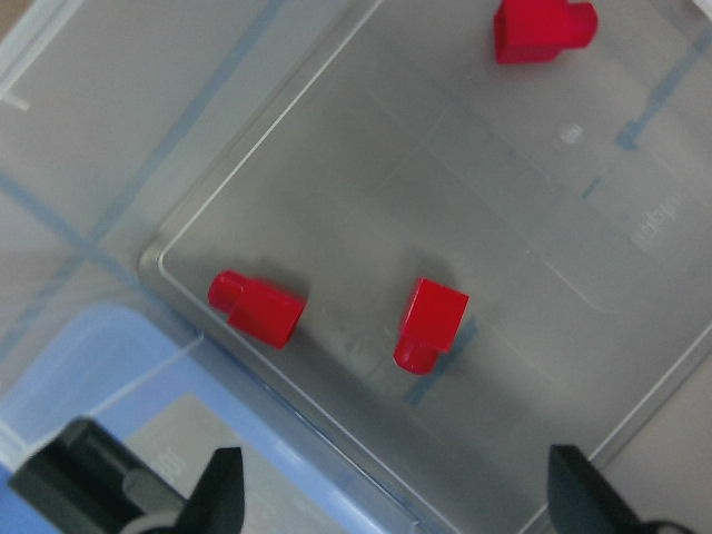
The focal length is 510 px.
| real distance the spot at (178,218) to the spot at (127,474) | 19.7 cm |
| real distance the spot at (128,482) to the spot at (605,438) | 30.0 cm |
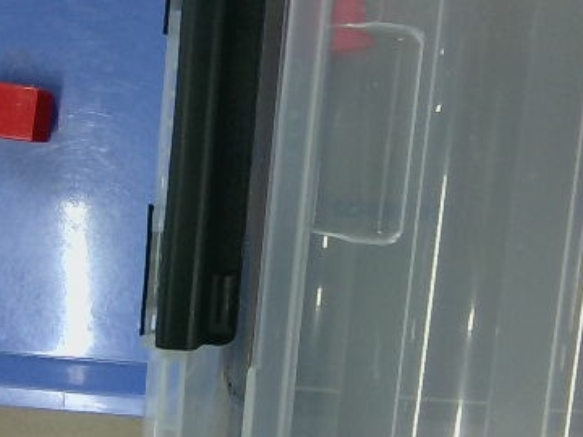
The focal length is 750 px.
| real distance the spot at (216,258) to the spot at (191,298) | 1.9 cm |
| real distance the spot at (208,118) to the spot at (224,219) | 4.0 cm |
